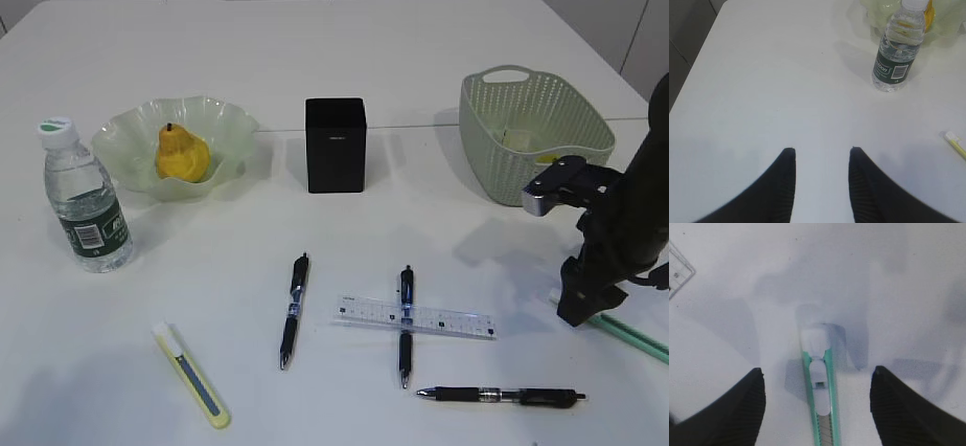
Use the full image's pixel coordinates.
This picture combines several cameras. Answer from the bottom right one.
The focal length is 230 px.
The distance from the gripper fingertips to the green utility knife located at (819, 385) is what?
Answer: 0.8 cm away.
